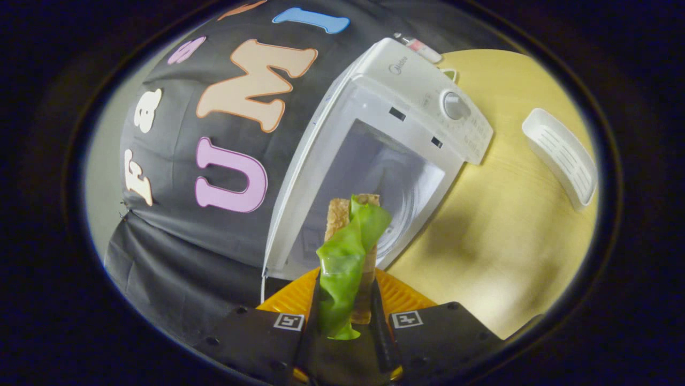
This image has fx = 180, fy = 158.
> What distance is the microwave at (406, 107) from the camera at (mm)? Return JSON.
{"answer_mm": 159}
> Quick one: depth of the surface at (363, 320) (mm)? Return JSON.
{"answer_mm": 93}
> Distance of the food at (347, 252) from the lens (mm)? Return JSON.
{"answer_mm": 96}
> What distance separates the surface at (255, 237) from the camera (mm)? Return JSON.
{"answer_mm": 629}
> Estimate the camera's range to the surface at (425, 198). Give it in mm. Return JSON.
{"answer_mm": 275}
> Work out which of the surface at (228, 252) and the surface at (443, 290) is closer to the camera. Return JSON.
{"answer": "surface at (443, 290)"}
